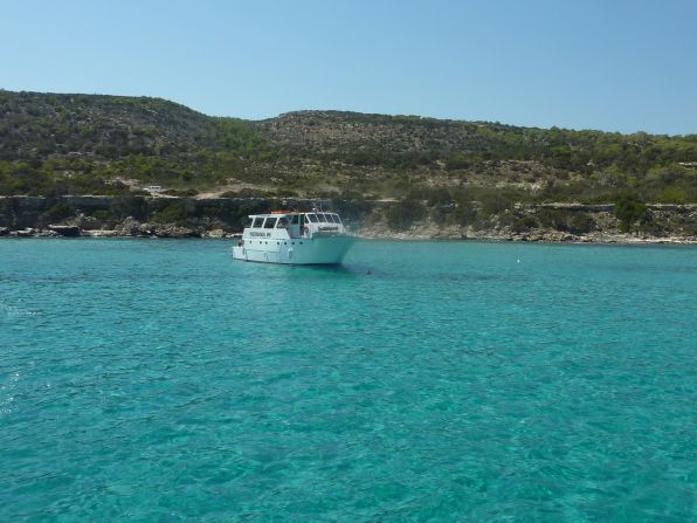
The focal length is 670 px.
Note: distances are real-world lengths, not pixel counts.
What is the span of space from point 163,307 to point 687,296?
19412 millimetres

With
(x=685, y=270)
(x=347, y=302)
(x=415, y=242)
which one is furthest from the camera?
(x=415, y=242)

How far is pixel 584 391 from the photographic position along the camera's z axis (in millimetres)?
12244

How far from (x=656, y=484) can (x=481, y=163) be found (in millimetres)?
72176

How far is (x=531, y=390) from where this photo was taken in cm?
1228

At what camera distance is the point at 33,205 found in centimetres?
6039

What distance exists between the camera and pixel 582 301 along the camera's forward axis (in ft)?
78.6

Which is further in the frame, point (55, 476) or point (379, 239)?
point (379, 239)

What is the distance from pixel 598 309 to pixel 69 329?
16136 millimetres

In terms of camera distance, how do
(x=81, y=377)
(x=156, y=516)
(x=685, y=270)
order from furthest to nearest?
(x=685, y=270), (x=81, y=377), (x=156, y=516)

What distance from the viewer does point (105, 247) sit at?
47.8 meters

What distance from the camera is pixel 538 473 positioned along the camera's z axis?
8.52m

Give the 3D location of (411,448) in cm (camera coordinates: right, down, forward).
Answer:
(88, 259, 944)

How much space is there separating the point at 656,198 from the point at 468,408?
61.1 m

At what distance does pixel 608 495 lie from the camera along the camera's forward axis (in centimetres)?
782

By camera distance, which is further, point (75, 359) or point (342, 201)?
point (342, 201)

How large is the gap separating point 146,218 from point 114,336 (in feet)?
151

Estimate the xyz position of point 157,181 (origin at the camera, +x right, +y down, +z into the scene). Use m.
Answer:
(-19.63, -8.25, 70.53)

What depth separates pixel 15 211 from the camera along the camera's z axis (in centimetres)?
5993

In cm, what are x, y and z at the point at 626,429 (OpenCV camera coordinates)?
(423, 256, 1010)

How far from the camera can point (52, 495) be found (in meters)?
8.04

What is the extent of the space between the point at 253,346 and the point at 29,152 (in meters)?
70.6

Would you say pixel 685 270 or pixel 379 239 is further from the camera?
pixel 379 239
